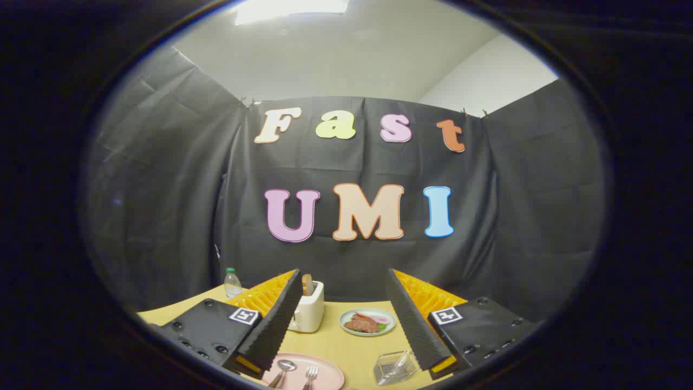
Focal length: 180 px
Question: distance the pale round dish @ (367, 322) and the surface at (281, 104)
Answer: It's about 1497 mm.

Question: From the camera, how far is the white toaster @ (308, 311)?
Answer: Estimated at 410 mm.

Question: How far apart, point to point, are the surface at (276, 251) and the green cap @ (230, 271)?
Answer: 358 mm

Question: I need to know if the green cap @ (230, 271) is closer than 200 mm to the camera. Yes or no?
Answer: no

